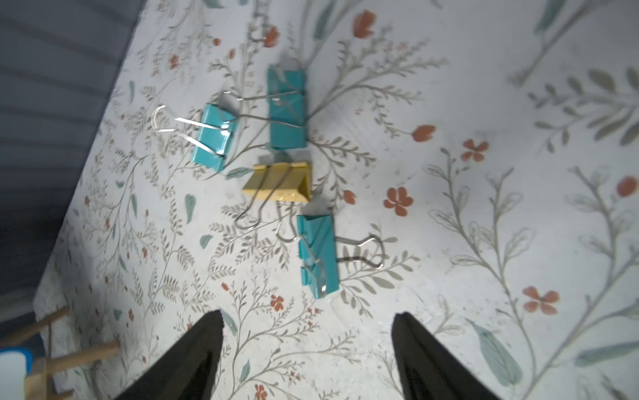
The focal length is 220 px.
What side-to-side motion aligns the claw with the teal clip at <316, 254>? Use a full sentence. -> Measured left/right from the fingertips, the teal clip at <316, 254> sits 0.003m right.
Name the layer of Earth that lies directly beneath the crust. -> The mantle
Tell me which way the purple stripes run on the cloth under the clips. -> The cloth has no purple stripes; it is pale with a print of leaves and reddish flowers.
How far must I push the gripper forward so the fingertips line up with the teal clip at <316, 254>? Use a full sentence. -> To be level with the teal clip at <316, 254>, the gripper must still advance 0.057m.
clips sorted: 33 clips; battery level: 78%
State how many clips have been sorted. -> 33 clips have been sorted.
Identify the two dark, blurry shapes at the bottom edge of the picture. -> They look like the fingers of the gripper.
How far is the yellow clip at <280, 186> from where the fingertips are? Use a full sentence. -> The yellow clip at <280, 186> is located 0.087m from the end effector's fingertips.
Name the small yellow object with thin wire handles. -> A binder clip
